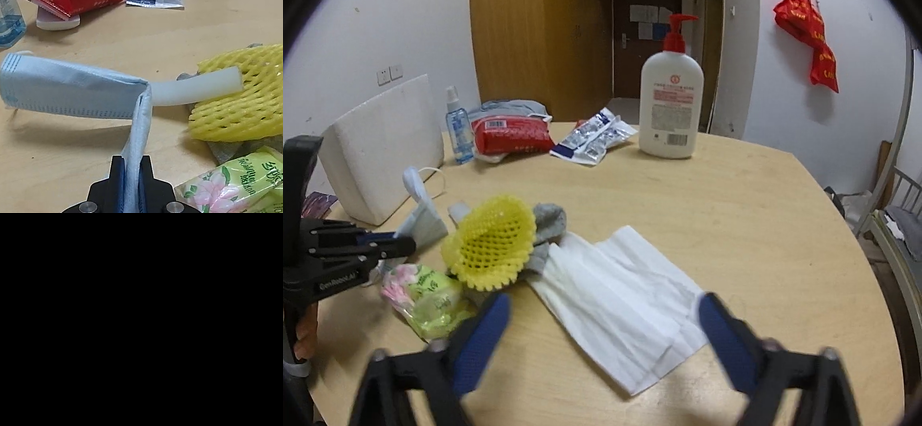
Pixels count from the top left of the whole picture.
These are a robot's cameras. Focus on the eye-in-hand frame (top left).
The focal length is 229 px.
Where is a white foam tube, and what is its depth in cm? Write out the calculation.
Pixel: (199, 88)
Edge pixels: (194, 75), (199, 102)
Apparent span = √((199 − 194)² + (102 − 75)²) = 27 px
True span ≈ 1.9 cm
Distance = focal length × true span / apparent span = 229 × 1.9 / 27 = 16.1 cm
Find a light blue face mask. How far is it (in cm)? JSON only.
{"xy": [72, 90], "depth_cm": 12.8}
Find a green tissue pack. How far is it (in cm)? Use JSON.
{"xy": [247, 189], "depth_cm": 10.7}
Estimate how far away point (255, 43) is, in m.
0.233
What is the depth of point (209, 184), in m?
0.110
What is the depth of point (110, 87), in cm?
12.8
